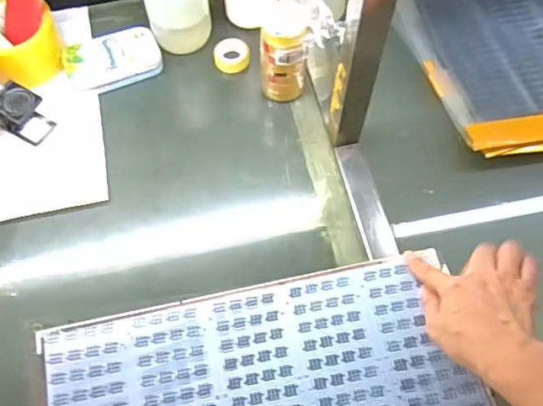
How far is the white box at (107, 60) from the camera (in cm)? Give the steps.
Opposite edges: (66, 75), (160, 47)
True size ~ 11.5 cm
Size in pixels = sqrt((160 - 66)**2 + (75 - 47)**2) = 98 px
Focal length ~ 500 px
Depth = focal length * true size / size in pixels = 500 * 11.5 / 98 = 58.7 cm
